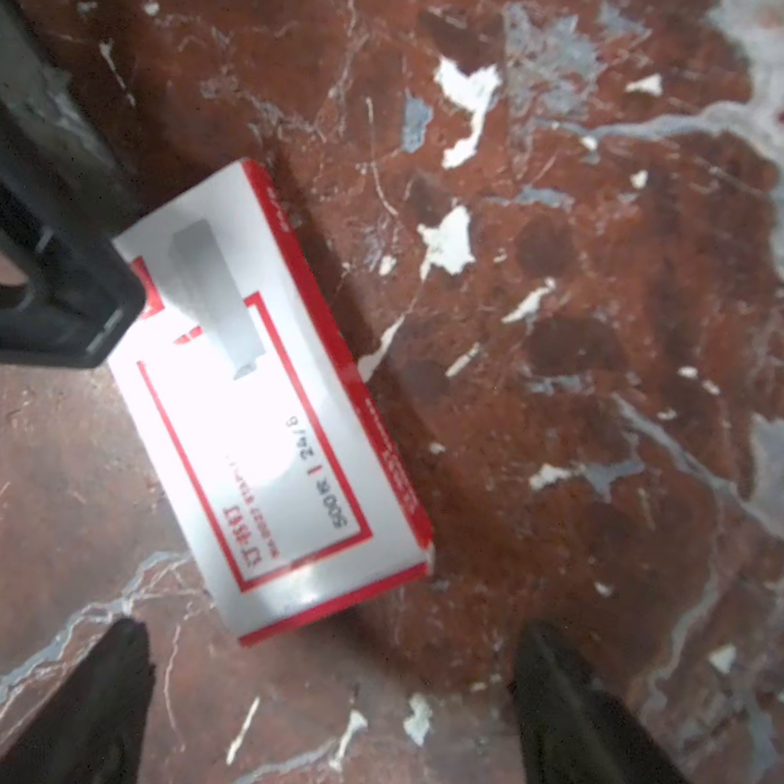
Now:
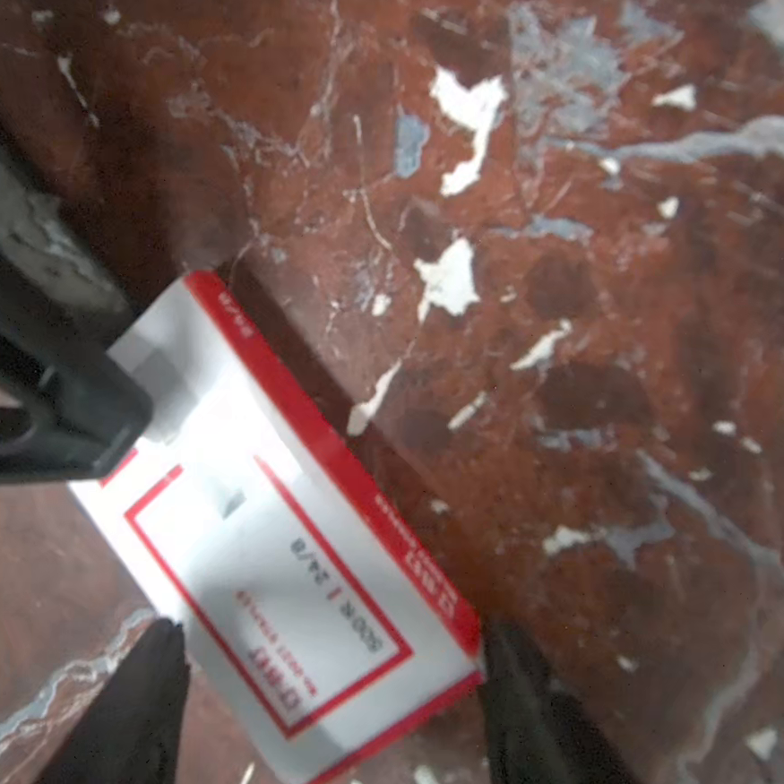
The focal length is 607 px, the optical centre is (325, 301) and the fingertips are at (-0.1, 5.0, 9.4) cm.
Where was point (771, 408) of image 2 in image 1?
[728, 354]
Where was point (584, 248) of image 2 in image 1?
[567, 214]
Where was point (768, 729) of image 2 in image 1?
[727, 646]
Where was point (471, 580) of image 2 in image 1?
[464, 517]
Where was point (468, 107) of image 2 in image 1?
[467, 91]
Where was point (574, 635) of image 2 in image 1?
[557, 564]
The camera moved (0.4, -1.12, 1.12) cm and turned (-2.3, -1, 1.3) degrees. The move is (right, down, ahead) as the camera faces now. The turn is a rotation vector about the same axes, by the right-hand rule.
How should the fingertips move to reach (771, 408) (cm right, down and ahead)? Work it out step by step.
Match in image 1: (728, 354)
Lens distortion: small
With the camera's turn undone = (728, 354) rotated by (2.3, 1, -1.3) degrees = (743, 321)
Shift in y = 321 − 408 = -87 px
Pixels from centre = 321 − 301 = 20 px
Depth = (focal length × move down − pixels from centre × move ahead) ÷ shift = (607 × (-1.12) − 20 × 1.12) ÷ (-87) = (-679.84 − 22.4) ÷ (-87) = -702.24 ÷ (-87) = 8.1 cm
Right of the camera = (x − centre x) × depth ÷ focal length = (771 − 325) × 8.1 ÷ 607 = 6.0 cm
Down from the camera = (y − centre y) × depth ÷ focal length = (408 − 301) × 8.1 ÷ 607 = 1.4 cm
From the fingertips = (right, down, depth) − fingertips = (6.0, 1.4, 8.1) − (-0.1, 5.0, 9.4) = (6.1, -3.6, -1.3) cm
Is that point where the fingertips would close? no
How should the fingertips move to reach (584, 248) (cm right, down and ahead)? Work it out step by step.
Match in image 1: (567, 214)
Lens distortion: small
With the camera's turn undone = (567, 214) rotated by (2.3, 1, -1.3) degrees = (579, 183)
Shift in y = 183 − 248 = -65 px
Pixels from centre = 183 − 301 = -118 px
Depth = (focal length × move down − pixels from centre × move ahead) ÷ shift = (607 × (-1.12) − (-118) × 1.12) ÷ (-65) = (-679.84 − (-132.16)) ÷ (-65) = -547.68 ÷ (-65) = 8.4 cm
Right of the camera = (x − centre x) × depth ÷ focal length = (584 − 325) × 8.4 ÷ 607 = 3.6 cm
Down from the camera = (y − centre y) × depth ÷ focal length = (248 − 301) × 8.4 ÷ 607 = -0.7 cm
From the fingertips = (right, down, depth) − fingertips = (3.6, -0.7, 8.4) − (-0.1, 5.0, 9.4) = (3.7, -5.7, -1.0) cm
Is that point where the fingertips would close? no
